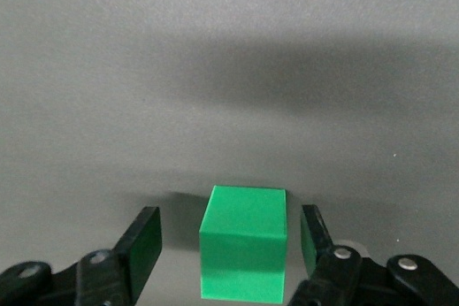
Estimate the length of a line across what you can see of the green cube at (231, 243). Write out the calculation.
Physical span ~ 3.5 cm
Edge pixels: (199, 241), (286, 247)
Span in the image = sqrt((286 - 199)**2 + (247 - 241)**2) = 87 px
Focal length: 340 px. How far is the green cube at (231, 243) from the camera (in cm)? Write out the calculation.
Distance from the camera = focal length * physical span / span in the image = 340 * 3.5 / 87 = 13.7 cm
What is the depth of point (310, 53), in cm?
14.1
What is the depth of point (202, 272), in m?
0.14
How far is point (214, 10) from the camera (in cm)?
13.9
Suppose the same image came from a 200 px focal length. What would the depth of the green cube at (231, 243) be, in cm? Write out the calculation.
Distance from the camera = focal length * physical span / span in the image = 200 * 3.5 / 87 = 8.0 cm
